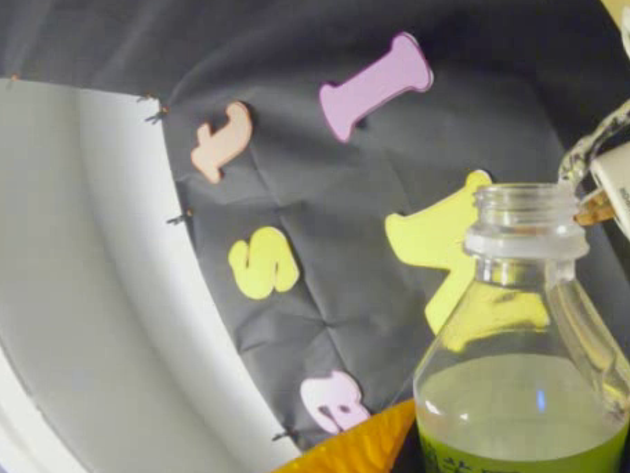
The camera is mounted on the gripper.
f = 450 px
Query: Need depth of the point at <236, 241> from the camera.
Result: 1.295 metres
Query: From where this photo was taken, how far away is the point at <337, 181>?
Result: 1.040 metres
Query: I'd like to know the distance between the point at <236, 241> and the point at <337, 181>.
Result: 0.415 metres
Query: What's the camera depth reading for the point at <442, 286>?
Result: 0.918 metres
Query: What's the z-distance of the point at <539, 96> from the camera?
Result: 0.705 metres
